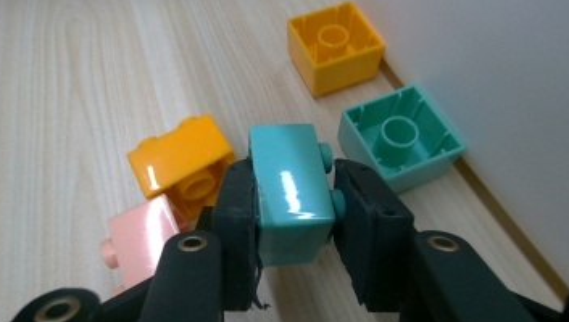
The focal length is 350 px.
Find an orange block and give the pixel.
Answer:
[178,168]

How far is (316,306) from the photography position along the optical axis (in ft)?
0.391

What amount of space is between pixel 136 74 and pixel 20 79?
6.3 centimetres

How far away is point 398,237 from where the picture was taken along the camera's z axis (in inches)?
2.89

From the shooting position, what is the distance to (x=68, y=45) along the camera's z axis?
185 mm

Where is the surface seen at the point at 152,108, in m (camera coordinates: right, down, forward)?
(-0.063, -0.025, 0.162)

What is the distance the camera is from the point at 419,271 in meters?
0.066

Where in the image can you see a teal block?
(290, 184)

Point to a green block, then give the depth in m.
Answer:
[398, 136], 0.133 m

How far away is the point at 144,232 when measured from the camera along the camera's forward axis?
101 millimetres

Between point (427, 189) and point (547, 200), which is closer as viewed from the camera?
point (547, 200)

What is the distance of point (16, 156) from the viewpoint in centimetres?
15.1

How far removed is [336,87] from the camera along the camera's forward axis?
15.7 centimetres

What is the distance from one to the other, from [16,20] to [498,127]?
0.250m

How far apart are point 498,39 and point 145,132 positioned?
0.445 ft

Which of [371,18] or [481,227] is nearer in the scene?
[481,227]

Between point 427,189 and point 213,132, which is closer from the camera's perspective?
point 213,132

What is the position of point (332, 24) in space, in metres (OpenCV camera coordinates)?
(0.022, -0.062, 0.160)

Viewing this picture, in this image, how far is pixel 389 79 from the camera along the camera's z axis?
6.47 inches

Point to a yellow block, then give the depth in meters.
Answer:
[336, 45], 0.150 meters

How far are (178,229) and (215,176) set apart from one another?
2.7 cm

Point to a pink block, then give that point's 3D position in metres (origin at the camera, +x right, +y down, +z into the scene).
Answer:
(137, 240), at (-0.043, 0.023, 0.100)
